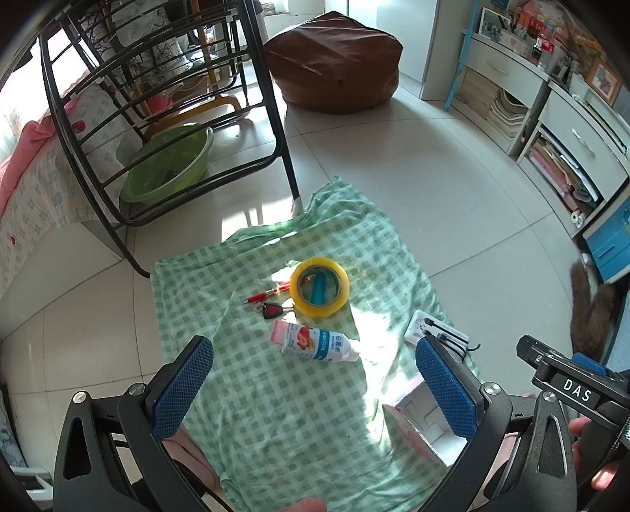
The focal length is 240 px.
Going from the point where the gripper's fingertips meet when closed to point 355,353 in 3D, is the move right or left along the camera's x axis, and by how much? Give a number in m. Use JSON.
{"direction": "right", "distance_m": 0.073}

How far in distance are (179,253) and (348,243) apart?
41.2cm

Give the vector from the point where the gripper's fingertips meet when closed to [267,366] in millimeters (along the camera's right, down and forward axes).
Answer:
(-87, 149, 293)

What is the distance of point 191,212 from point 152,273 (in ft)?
0.659

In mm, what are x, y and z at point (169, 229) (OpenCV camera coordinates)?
(-397, -104, 575)

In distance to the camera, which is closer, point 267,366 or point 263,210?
point 267,366

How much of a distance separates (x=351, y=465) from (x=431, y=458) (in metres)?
0.147

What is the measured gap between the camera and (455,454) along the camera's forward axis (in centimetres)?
27.7

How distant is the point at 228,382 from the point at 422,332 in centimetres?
38.4

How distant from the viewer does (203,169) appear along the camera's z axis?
62.5 centimetres

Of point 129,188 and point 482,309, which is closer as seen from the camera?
point 482,309

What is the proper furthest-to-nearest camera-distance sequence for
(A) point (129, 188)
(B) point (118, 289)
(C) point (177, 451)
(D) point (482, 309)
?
(A) point (129, 188)
(B) point (118, 289)
(D) point (482, 309)
(C) point (177, 451)

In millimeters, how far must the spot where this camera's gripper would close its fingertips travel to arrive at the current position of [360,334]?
337

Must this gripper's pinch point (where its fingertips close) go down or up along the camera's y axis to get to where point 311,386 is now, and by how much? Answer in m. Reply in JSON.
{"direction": "down", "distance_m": 0.181}

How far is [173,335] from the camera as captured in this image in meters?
0.444

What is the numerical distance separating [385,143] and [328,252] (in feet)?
1.502

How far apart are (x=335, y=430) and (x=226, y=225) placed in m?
0.514

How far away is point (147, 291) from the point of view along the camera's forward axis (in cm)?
50.1

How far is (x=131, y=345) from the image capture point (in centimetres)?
44.2

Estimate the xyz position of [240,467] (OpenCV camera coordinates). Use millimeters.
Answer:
(-139, 377, 328)

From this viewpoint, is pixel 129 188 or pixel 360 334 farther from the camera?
pixel 129 188

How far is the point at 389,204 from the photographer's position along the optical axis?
581 mm

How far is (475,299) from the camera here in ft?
1.526

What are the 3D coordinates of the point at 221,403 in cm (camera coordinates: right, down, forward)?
(-17.9, 26.1, 39.1)

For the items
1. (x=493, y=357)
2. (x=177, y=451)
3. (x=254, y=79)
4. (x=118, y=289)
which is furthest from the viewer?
(x=254, y=79)

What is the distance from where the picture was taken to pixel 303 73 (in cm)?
58.7

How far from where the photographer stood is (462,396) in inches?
2.62
